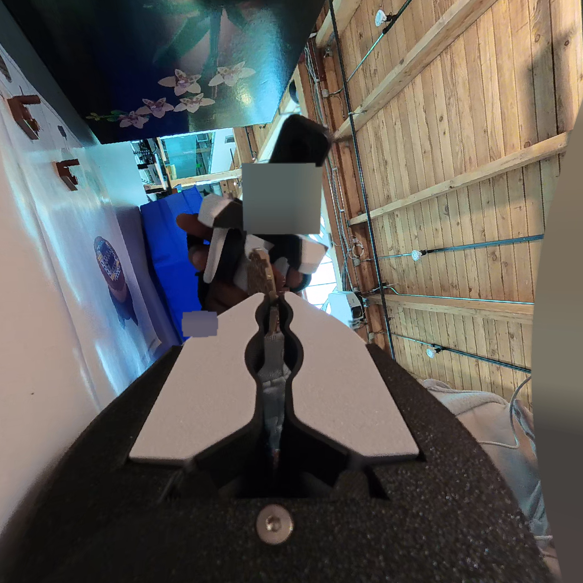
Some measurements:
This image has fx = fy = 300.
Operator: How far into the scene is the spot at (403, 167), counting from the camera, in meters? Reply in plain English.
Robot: The spot at (403, 167) is at a depth of 3.96 m.
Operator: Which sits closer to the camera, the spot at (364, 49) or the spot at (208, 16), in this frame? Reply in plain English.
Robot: Measured from the camera, the closer of the spot at (364, 49) and the spot at (208, 16) is the spot at (208, 16).
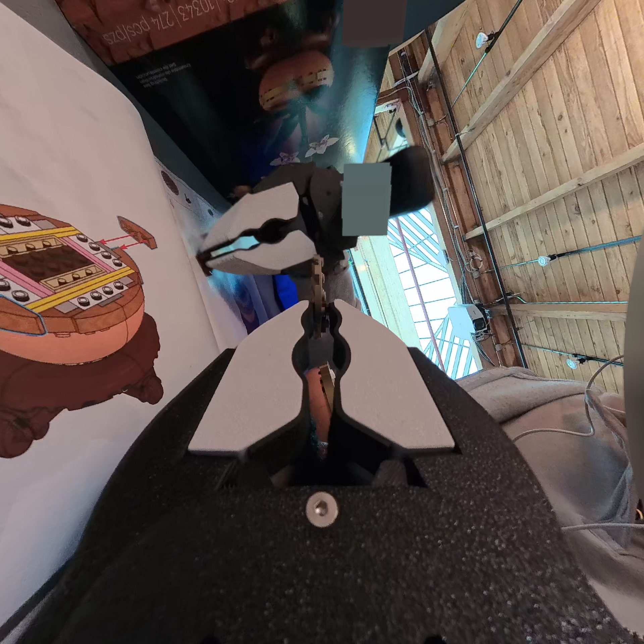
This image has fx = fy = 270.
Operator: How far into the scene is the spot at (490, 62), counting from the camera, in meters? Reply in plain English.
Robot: The spot at (490, 62) is at a depth of 3.23 m.
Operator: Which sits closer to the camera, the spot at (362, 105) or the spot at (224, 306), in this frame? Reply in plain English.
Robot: Measured from the camera, the closer of the spot at (362, 105) and the spot at (224, 306) is the spot at (224, 306).
